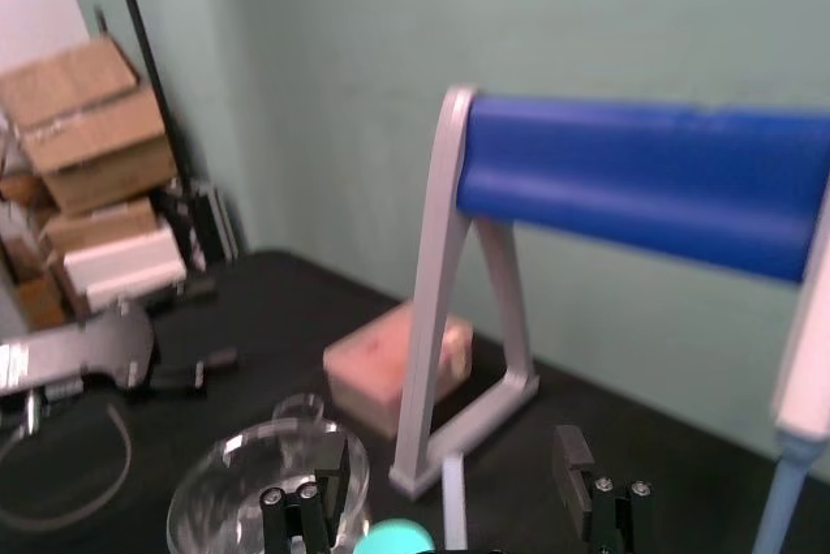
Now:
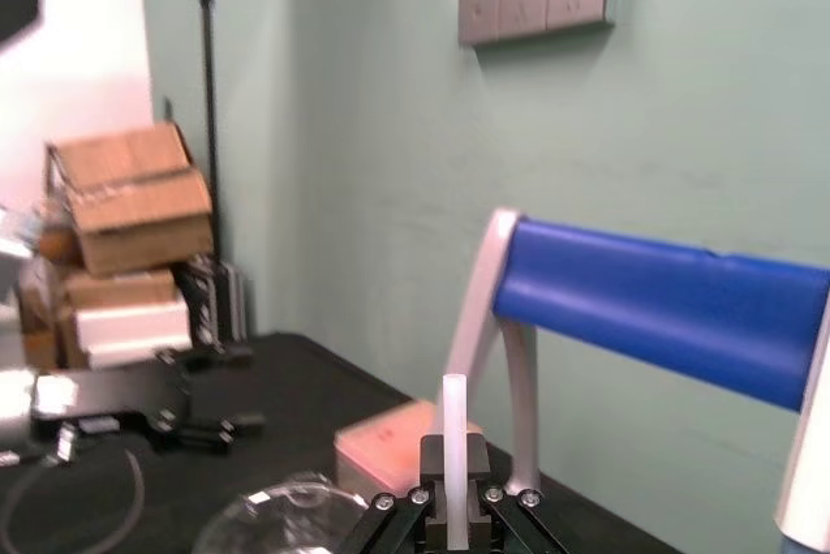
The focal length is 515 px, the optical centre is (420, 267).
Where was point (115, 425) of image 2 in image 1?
[79, 388]
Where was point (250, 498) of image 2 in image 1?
[227, 444]
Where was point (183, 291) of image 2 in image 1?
[167, 217]
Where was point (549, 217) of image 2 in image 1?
[524, 86]
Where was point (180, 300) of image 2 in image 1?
[164, 228]
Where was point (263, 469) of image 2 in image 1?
[257, 396]
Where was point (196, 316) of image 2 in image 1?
[183, 241]
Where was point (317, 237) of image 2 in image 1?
[287, 143]
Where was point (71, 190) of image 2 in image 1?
[16, 130]
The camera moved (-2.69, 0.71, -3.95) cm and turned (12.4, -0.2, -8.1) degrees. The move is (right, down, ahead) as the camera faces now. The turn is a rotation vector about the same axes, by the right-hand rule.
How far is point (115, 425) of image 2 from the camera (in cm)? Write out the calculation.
In image 1: (79, 388)
Lens distortion: small
Without the rotation = (79, 388) rotated by (-12.4, 0.2, 8.1) degrees = (36, 458)
Parallax in x = 36 - 115 = -79 px
Pixels from centre = 36 - 420 = -384 px
Depth = (focal length · move right - pixels from centre · move ahead) / parallax = (515 · (-2.69) - (-384) · (-3.95)) / (-79) = (-1385.35 - 1516.8) / (-79) = -2902.15 / (-79) = 36.7 cm
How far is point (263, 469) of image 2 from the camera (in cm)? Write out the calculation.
In image 1: (257, 396)
Lens distortion: small
Without the rotation = (257, 396) rotated by (-12.4, 0.2, 8.1) degrees = (220, 496)
Parallax in x = 220 - 263 = -43 px
Pixels from centre = 220 - 420 = -200 px
Depth = (focal length · move right - pixels from centre · move ahead) / parallax = (515 · (-2.69) - (-200) · (-3.95)) / (-43) = (-1385.35 - 790) / (-43) = -2175.35 / (-43) = 50.6 cm
